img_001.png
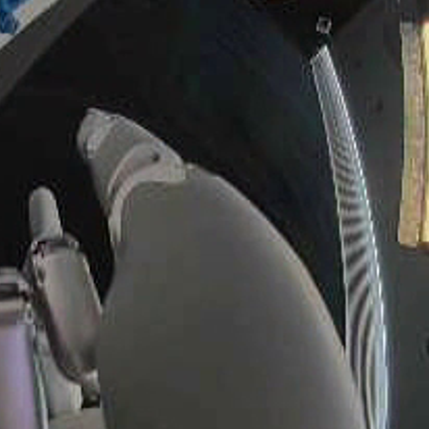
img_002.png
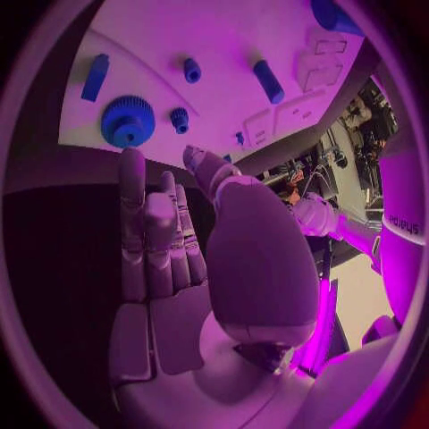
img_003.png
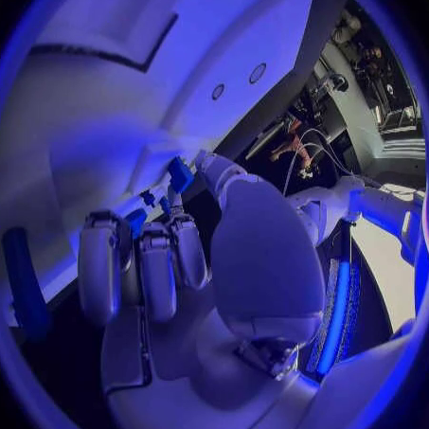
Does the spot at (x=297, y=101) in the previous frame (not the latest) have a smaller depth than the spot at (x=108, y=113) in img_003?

no

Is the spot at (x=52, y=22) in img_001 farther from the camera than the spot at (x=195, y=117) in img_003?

yes

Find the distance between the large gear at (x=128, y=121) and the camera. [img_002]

0.3 feet

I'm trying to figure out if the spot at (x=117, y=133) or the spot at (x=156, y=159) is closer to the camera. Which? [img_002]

the spot at (x=117, y=133)

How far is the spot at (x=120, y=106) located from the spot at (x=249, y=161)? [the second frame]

1.3 feet

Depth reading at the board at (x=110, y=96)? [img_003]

0.1 feet

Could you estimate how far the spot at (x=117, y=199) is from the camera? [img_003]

0.3 feet

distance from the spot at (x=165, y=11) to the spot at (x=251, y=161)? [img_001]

2.6 feet

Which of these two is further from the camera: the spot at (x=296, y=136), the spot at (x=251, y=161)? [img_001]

the spot at (x=296, y=136)

